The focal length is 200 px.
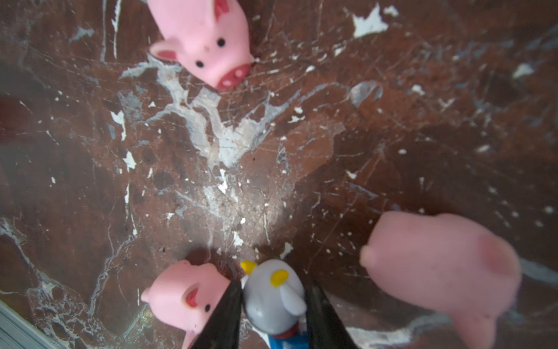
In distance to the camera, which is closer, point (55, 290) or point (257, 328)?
point (257, 328)

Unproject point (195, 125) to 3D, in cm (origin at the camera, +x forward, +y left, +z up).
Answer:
(10.4, 4.5, 2.4)

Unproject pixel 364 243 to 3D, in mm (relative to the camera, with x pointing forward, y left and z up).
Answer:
(94, -40, -30)

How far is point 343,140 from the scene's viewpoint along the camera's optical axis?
8.7cm

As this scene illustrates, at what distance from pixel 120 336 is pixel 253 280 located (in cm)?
16.7

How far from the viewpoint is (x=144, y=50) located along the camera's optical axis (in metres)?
0.103

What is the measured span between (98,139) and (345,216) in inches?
6.15

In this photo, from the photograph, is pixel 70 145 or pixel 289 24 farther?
pixel 70 145

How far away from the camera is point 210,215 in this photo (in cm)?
11.3

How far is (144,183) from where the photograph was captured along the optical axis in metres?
0.122

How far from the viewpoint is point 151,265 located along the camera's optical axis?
0.135 m

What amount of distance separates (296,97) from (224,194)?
6.0 centimetres

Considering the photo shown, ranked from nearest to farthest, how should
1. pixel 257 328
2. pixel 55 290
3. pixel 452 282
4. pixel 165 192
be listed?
pixel 452 282 < pixel 257 328 < pixel 165 192 < pixel 55 290

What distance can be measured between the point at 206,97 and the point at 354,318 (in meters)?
0.130

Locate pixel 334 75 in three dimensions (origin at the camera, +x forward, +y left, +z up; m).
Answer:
(0.083, -0.023, 0.038)

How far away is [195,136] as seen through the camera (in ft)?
0.347

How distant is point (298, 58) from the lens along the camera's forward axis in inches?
3.34

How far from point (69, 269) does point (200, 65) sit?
0.690 feet

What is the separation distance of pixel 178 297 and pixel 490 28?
16.2 cm

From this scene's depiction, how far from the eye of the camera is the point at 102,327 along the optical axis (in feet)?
0.550

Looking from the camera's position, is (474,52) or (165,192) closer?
(474,52)

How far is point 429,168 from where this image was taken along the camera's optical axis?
0.081 metres

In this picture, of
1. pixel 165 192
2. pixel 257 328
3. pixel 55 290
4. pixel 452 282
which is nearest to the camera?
pixel 452 282
